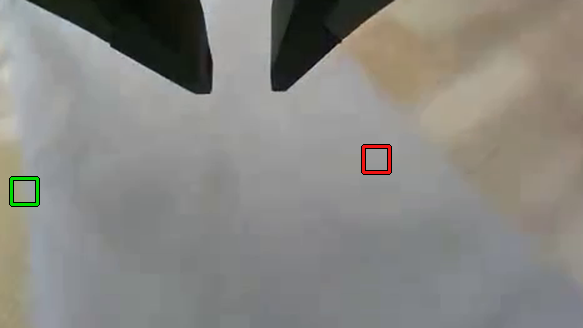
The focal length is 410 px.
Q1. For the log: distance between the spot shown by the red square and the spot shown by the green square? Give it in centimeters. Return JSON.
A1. {"estimate_cm": 13.3}

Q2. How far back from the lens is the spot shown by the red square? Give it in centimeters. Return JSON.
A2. {"estimate_cm": 14.6}

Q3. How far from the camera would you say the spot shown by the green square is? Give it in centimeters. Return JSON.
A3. {"estimate_cm": 15.1}

